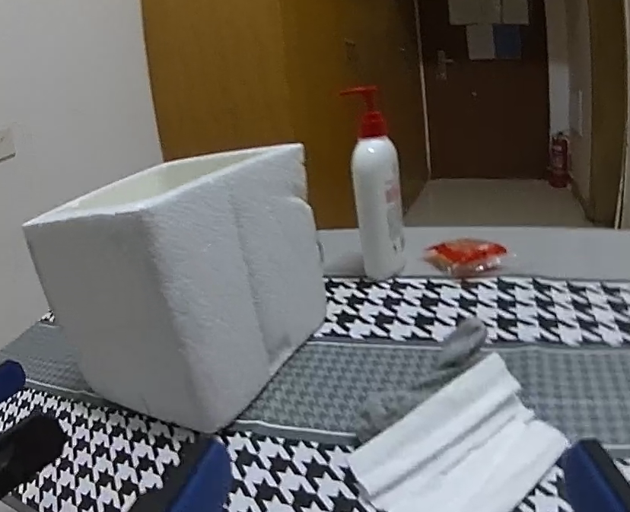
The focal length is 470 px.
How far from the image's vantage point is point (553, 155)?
11.006 feet

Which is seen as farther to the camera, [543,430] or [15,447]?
[543,430]

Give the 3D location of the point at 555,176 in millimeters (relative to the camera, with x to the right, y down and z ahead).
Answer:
(1891, -685, 3350)

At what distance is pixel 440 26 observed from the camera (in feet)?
11.304

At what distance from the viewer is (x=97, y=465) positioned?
0.291 m

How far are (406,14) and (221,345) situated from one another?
3530 millimetres

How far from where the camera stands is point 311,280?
401mm

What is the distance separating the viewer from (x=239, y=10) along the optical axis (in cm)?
145.1

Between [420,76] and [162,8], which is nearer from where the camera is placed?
[162,8]

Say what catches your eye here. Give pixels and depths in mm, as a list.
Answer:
- white cloth (456, 474): 220 mm
- foam box (182, 284): 268 mm

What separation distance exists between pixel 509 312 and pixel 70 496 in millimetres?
386

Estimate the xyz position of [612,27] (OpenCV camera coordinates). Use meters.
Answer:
(1.614, -1.402, 2.049)

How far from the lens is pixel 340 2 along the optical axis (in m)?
1.902

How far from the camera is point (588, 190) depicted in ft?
8.649

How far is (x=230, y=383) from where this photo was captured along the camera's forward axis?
306 mm

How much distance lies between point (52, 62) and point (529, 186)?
11.181 feet

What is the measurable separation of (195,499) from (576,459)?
0.289ft

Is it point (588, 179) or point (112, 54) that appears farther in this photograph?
point (588, 179)
